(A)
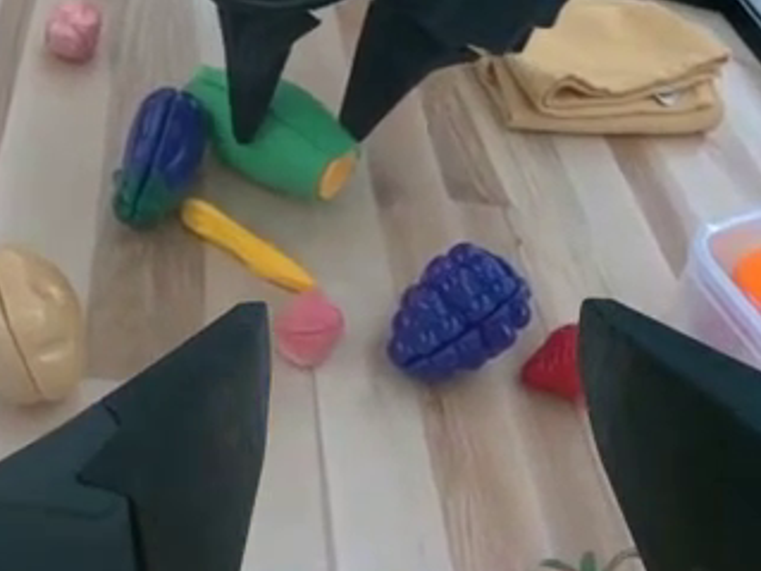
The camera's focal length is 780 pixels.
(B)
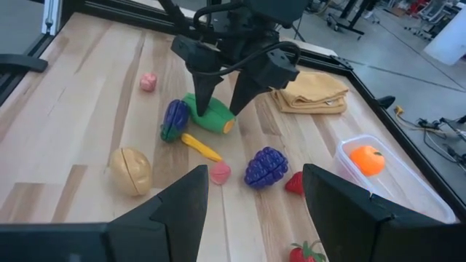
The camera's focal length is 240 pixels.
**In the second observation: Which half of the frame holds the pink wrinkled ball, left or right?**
left

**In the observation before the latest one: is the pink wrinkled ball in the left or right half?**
left

